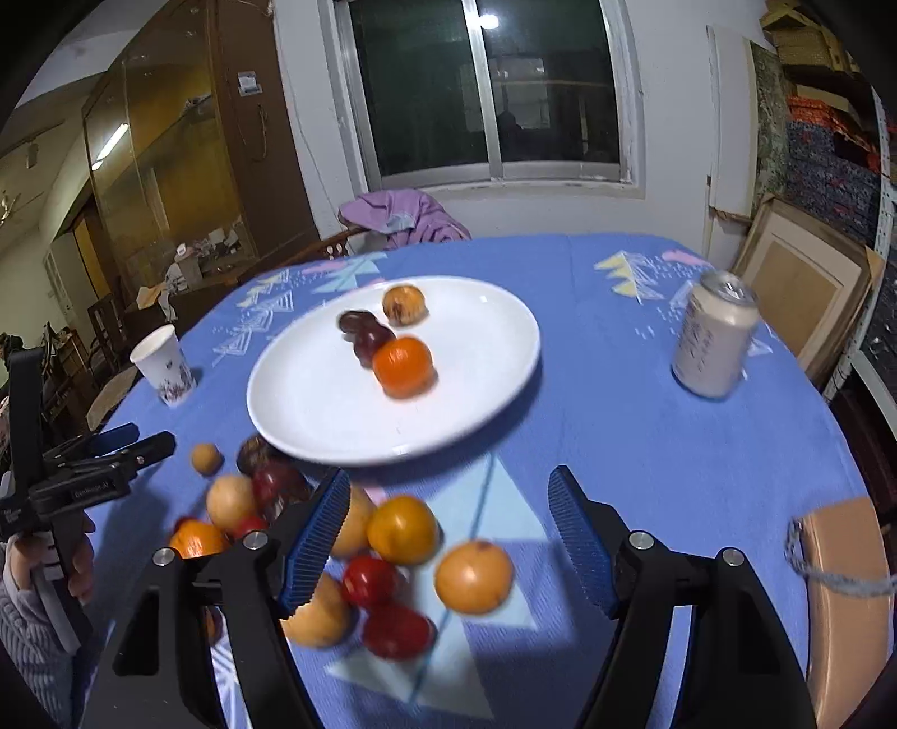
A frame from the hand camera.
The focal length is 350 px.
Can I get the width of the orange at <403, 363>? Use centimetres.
Approx. 4.3 centimetres.
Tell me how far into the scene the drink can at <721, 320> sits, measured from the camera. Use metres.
Approx. 0.185 metres.
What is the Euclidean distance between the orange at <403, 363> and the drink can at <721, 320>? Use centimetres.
Approx. 23.3 centimetres.
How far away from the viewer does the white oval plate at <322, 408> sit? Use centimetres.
Approx. 27.6 centimetres.
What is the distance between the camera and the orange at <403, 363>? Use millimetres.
Approx. 244 millimetres.
